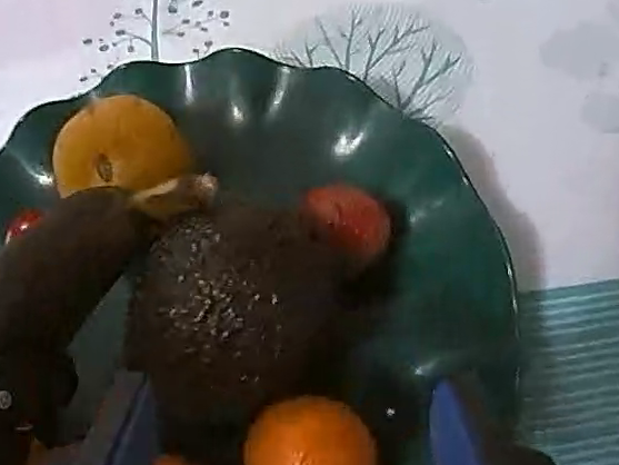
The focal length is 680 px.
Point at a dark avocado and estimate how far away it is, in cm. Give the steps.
Position in the image: (239, 292)
Opposite edges: (208, 426), (255, 205)
Apparent size = √((255 - 208)² + (426 - 205)²) = 226 px
Physical size ≈ 6.4 cm
Distance from the camera = focal length × physical size / apparent size = 680 × 6.4 / 226 = 19.3 cm
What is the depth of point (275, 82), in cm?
25.9
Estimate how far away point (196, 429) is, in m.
0.198
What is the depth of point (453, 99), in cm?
26.7
